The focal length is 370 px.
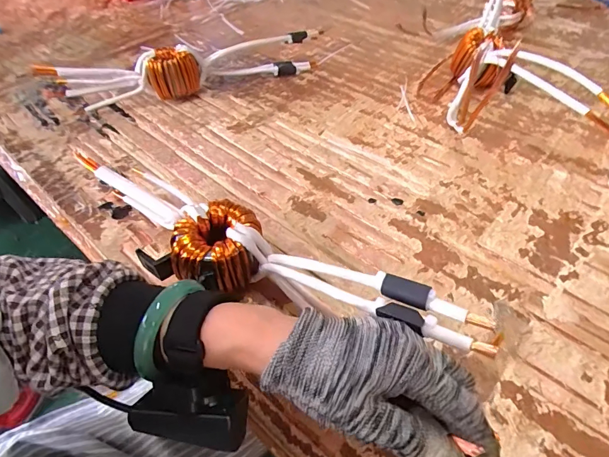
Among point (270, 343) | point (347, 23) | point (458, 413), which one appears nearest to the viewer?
point (458, 413)

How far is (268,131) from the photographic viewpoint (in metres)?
0.561

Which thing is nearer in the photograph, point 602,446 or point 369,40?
point 602,446

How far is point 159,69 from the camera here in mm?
602

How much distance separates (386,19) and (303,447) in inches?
30.18

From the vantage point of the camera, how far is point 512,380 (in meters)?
0.306

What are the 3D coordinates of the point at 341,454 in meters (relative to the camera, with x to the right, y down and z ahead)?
(0.027, 0.167, 0.276)

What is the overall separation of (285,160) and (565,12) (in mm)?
718

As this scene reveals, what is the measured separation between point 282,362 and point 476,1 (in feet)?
3.075

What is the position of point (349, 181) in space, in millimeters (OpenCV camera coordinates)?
(57, -60, 473)

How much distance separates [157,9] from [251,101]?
0.483 meters

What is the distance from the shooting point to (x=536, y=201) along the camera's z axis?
17.15 inches

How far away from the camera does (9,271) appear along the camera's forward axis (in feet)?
0.838

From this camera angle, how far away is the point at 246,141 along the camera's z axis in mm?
544

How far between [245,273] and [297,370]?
169mm

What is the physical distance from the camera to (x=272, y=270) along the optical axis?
0.330 m

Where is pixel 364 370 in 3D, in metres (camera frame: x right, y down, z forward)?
(0.031, 0.073, 0.192)

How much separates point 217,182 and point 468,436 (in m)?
0.393

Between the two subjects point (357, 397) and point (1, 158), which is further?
point (1, 158)

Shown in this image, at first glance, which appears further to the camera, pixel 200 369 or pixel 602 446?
pixel 602 446

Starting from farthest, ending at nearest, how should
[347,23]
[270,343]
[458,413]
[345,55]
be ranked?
[347,23] → [345,55] → [270,343] → [458,413]

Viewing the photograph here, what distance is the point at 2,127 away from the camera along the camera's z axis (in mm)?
585

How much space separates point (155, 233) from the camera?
16.90 inches
